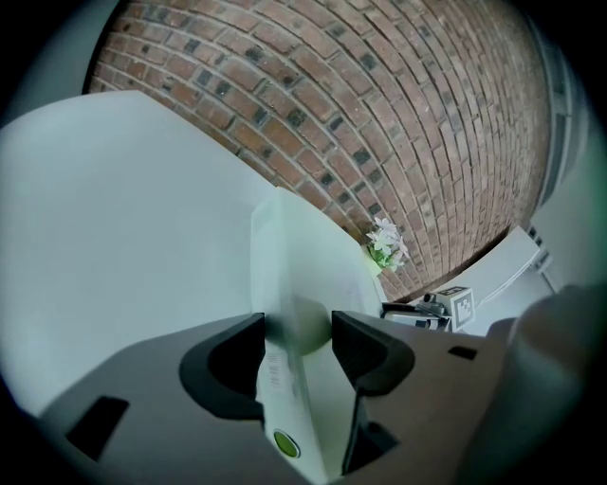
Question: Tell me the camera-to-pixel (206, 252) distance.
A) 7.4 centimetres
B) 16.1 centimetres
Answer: B

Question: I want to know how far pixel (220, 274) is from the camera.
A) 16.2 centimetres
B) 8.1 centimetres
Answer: A

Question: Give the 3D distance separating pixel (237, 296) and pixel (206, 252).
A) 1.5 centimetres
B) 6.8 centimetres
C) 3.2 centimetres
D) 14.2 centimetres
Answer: B

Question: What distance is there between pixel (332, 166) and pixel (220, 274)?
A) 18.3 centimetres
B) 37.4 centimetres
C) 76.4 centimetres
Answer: B

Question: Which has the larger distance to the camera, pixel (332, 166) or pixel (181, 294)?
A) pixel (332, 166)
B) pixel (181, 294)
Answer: A

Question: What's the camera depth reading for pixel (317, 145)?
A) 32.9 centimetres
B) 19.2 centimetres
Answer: A

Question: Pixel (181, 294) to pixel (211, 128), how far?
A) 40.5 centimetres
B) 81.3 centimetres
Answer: A

